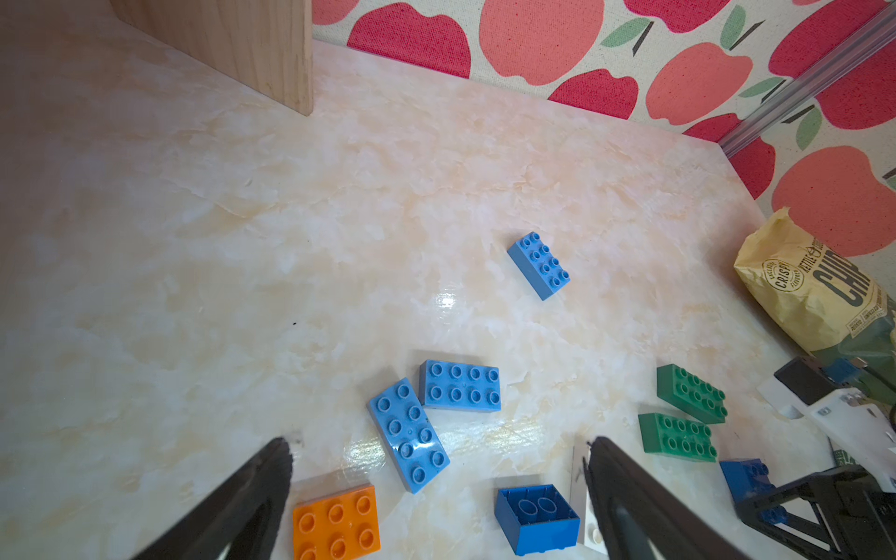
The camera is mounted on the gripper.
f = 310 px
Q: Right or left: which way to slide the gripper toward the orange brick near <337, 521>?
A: left
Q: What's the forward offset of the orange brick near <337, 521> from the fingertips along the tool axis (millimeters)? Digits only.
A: 41
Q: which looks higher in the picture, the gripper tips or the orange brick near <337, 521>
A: the gripper tips
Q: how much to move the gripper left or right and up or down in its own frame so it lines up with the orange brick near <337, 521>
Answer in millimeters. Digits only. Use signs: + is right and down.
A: -62, 118
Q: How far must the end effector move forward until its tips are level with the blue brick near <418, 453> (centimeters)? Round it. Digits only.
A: 8
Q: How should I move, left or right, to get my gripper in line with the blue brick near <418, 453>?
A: left
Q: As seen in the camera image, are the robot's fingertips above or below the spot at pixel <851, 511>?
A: above
